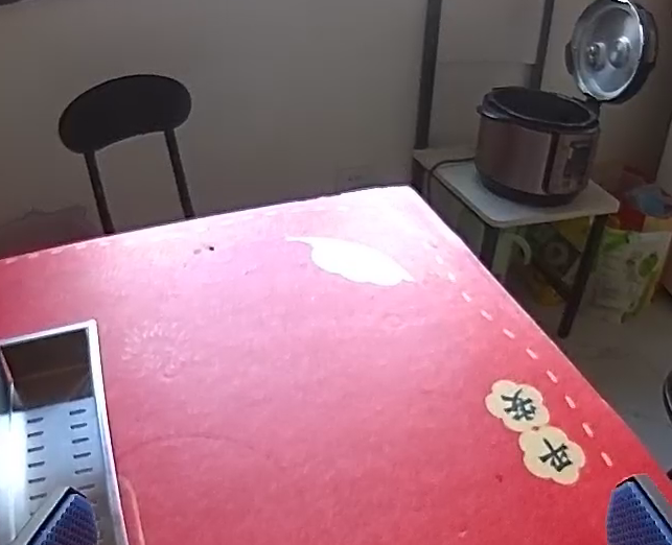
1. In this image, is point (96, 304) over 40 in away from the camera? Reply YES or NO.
NO
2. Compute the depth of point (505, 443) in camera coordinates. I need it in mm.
around 474 mm
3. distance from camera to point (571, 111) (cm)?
around 140.4 cm
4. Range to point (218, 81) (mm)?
around 1362 mm
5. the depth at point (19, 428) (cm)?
around 46.7 cm
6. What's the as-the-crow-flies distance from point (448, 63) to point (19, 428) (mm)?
around 1357 mm
